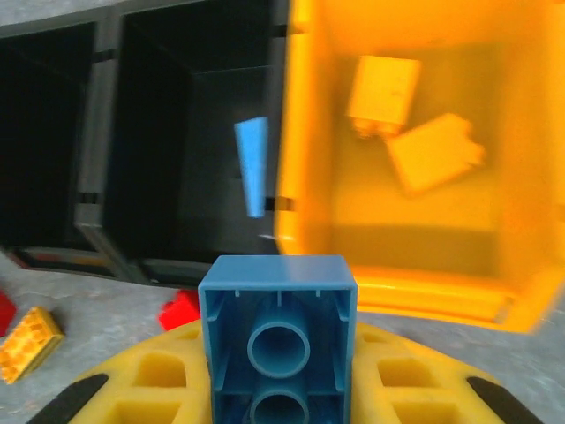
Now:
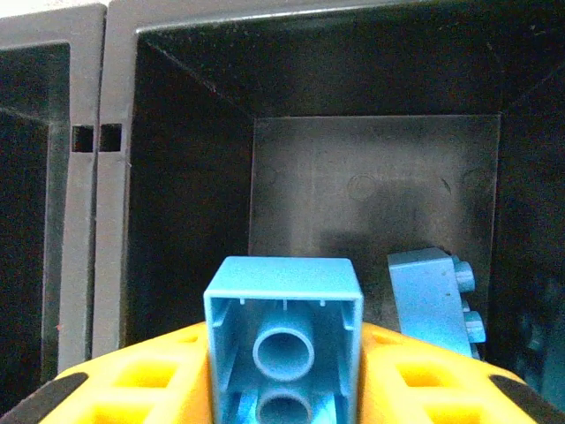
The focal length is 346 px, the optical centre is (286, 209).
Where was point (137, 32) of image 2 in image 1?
[122, 14]
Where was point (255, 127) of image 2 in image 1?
[193, 80]
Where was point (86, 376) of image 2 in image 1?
on the gripper
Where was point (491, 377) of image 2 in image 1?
on the gripper
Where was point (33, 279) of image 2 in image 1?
[66, 173]
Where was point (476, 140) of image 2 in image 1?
hidden
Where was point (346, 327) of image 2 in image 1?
on the gripper
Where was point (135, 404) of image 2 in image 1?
on the gripper
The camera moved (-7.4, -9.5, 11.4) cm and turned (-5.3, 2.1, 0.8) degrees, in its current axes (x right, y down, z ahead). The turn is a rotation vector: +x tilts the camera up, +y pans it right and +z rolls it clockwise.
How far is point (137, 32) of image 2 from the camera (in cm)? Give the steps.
Match in image 1: (122, 14)
Lens distortion: small
Without the rotation = (122, 14) rotated by (5.3, -2.1, -0.8) degrees = (93, -32)
Disparity in y = -32 − 32 = -64 px
Pixels from centre = -32 − 209 = -241 px
Depth = (focal length × move down − pixels from centre × move ahead) ÷ disparity = (346 × (-9.5) − (-241) × 11.4) ÷ (-64) = (-3287 − (-2747.4)) ÷ (-64) = -539.6 ÷ (-64) = 8.4 cm
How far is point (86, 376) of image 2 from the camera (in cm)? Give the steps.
Match in image 1: it moves with the camera, so can't triangulate
Depth ≈ 6.3 cm
